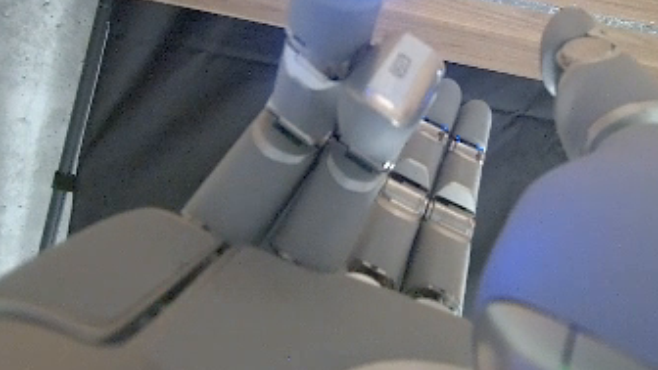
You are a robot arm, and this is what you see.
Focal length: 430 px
> The spot at pixel (525, 130) vs the spot at pixel (517, 53), which is nearer the lens? Answer in a sentence.
The spot at pixel (517, 53) is nearer.
> please estimate depth for the spot at pixel (81, 92)
Answer in a sentence.
I'd say 28.1 in.
> Which has the larger depth value, the spot at pixel (639, 2) or the spot at pixel (155, 126)? Answer in a sentence.
The spot at pixel (155, 126) is further.
> how far the spot at pixel (326, 214) from the spot at pixel (517, 53)
Tell me briefly.
About 20.3 in, straight-line.
> the spot at pixel (326, 214) further than 2.9 in from cam
True or false?
true
> What's the depth to the spot at pixel (551, 349)? Tell me briefly.
Looks like 1.7 in.
